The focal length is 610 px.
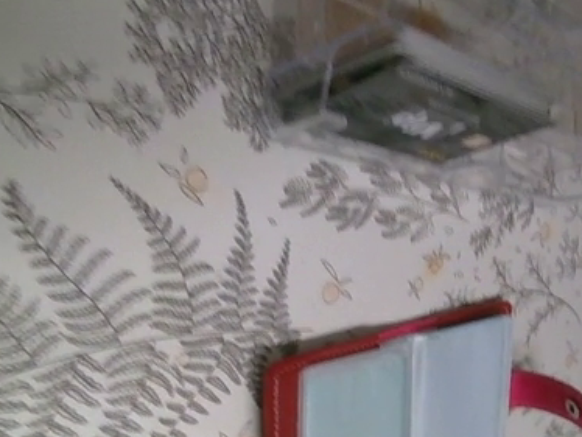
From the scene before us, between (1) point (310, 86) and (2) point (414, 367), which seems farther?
(2) point (414, 367)

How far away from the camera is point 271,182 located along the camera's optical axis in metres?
0.215

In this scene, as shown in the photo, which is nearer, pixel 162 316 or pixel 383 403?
pixel 162 316

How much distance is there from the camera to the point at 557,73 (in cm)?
32.9

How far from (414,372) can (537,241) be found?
0.396 ft

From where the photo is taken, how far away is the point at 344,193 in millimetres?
237

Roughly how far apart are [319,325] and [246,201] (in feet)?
0.194

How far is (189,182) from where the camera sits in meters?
0.195

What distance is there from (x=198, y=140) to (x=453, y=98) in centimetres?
8.4

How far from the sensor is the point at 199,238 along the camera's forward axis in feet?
0.651

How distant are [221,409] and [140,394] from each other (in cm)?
3.2

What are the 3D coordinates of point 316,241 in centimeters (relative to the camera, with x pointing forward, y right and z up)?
(23.0, 1.0, -0.9)

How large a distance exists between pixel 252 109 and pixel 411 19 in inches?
3.56

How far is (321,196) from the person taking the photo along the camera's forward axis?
9.05 inches

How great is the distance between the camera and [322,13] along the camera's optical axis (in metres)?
0.224

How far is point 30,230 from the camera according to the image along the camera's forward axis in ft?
0.543

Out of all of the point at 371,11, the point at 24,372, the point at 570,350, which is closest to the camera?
the point at 24,372

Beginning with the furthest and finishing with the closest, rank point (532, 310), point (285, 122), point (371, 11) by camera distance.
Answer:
point (532, 310) > point (371, 11) > point (285, 122)

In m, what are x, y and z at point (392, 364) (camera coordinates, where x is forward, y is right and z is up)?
(0.246, 0.042, -0.060)

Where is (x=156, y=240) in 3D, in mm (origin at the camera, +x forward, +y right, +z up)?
(189, -42, -7)

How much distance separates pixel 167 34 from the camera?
0.615 feet

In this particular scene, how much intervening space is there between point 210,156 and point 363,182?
0.071 meters

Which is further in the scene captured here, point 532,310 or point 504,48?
point 532,310
